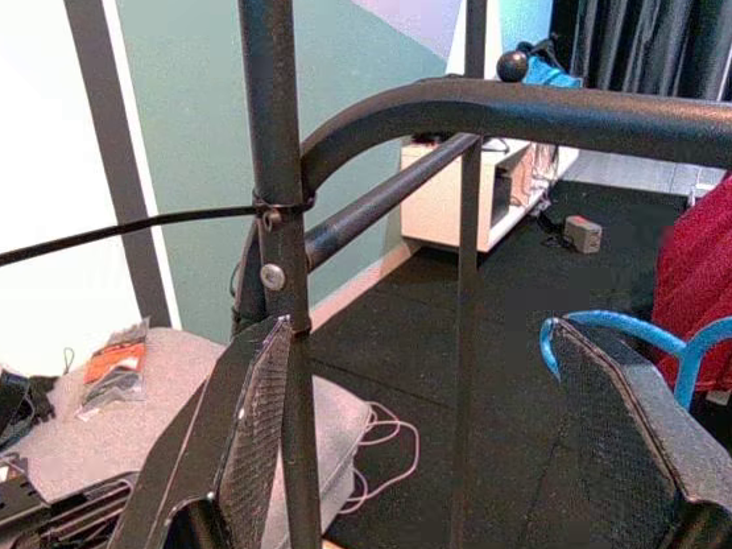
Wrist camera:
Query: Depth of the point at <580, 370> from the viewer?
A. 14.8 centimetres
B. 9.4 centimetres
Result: B
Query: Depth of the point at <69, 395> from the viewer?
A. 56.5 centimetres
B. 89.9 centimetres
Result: B
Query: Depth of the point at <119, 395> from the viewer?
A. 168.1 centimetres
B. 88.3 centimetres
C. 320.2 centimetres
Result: B
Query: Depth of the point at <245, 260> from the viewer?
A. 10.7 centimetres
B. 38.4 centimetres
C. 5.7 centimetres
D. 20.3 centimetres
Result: D
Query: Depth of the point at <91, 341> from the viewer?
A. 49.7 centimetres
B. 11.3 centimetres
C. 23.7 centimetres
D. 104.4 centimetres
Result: D
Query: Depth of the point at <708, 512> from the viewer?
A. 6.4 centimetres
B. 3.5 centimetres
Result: A
